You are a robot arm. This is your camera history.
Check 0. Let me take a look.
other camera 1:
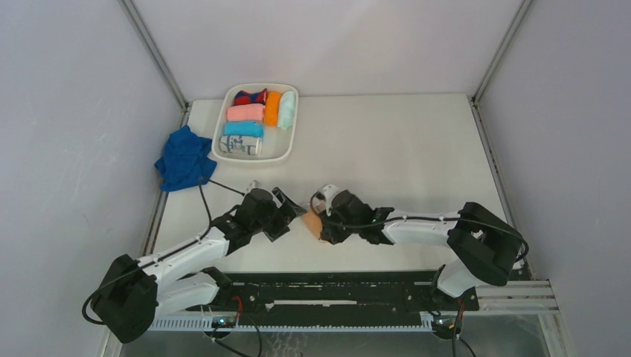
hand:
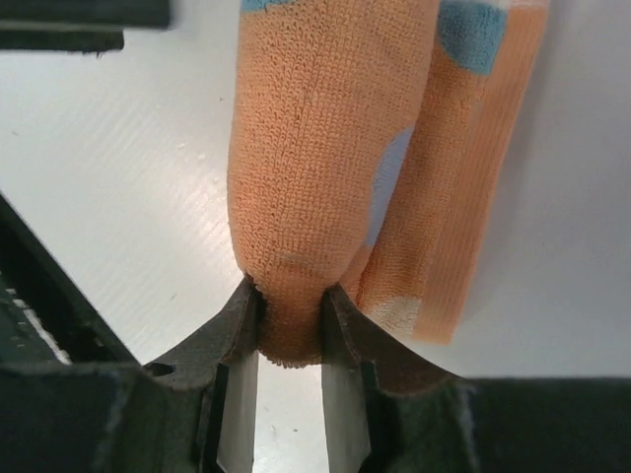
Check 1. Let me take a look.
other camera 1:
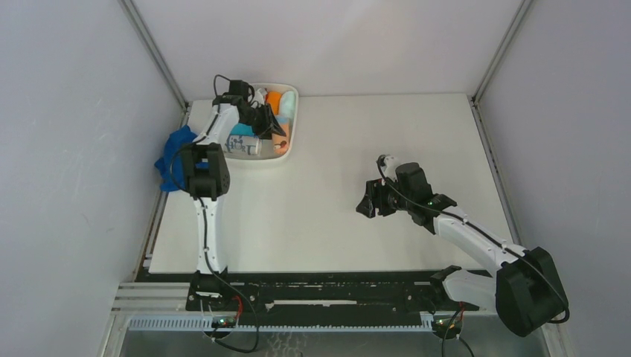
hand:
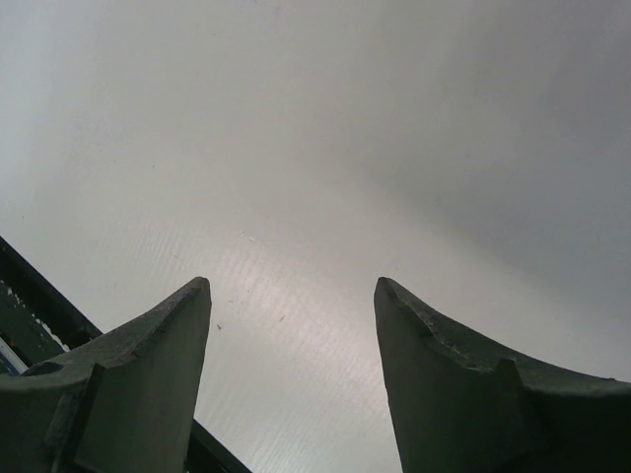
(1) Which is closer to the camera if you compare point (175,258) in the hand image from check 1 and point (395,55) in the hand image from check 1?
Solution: Point (395,55) in the hand image from check 1.
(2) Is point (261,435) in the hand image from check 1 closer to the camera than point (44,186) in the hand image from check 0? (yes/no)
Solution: No.
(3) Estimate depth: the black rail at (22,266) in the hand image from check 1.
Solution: 357 millimeters.
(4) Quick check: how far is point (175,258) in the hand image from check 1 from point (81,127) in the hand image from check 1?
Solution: 131 millimeters.
